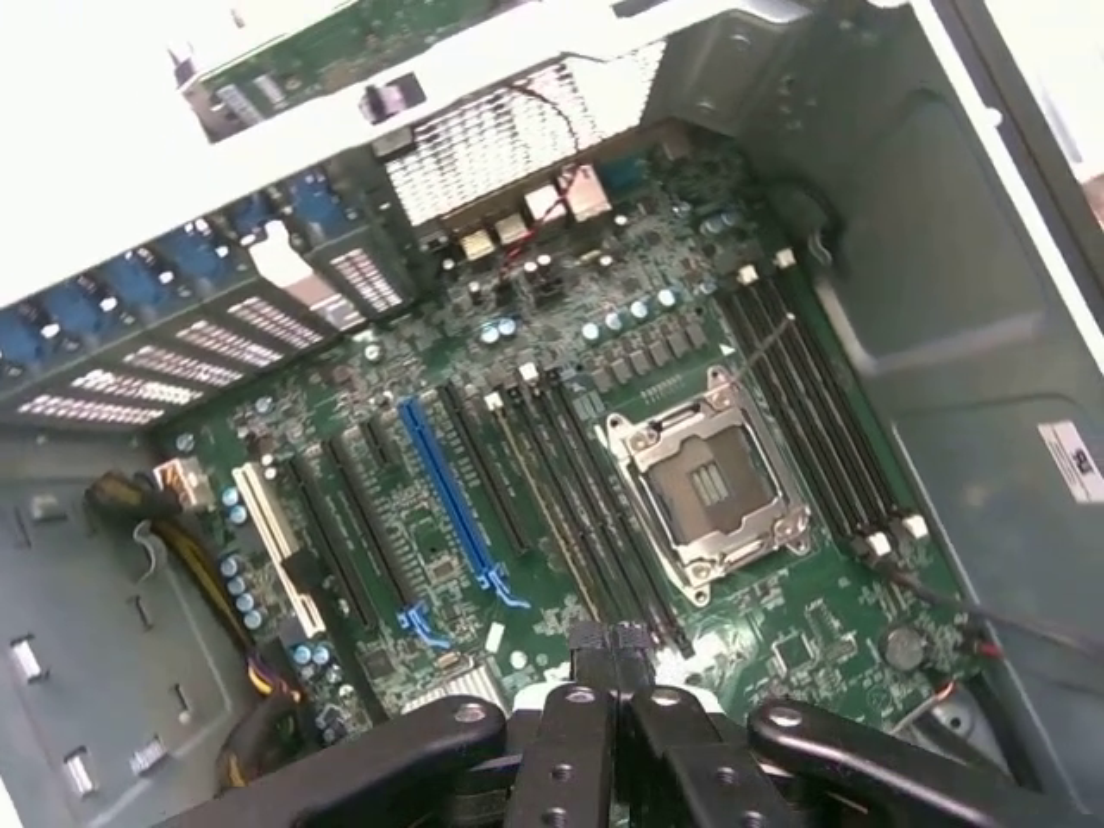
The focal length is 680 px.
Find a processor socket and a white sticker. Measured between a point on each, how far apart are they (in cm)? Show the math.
Processor socket: at (718, 501), depth ≈ 33.2 cm
White sticker: at (1072, 456), depth ≈ 23.2 cm
Difference in the image plane ≈ 10.2 cm
Depth difference = 33.2 − 23.2 = 10.0 cm
Distance = √(difference in the image plane² + depth difference²) = √(10.2² + 10.0²) = 14.3 cm
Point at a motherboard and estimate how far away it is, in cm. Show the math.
Location: (618, 426)
Edges: (288, 656), (856, 385)
Size in the image = √((856 − 288)² + (656 − 385)²) = 629 px
Actual size ≈ 30.7 cm
Distance = focal length × actual size / size in the image = 680 × 30.7 / 629 = 33.2 cm
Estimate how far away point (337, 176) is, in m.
0.220
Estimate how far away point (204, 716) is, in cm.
27.5
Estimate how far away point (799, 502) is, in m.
0.335
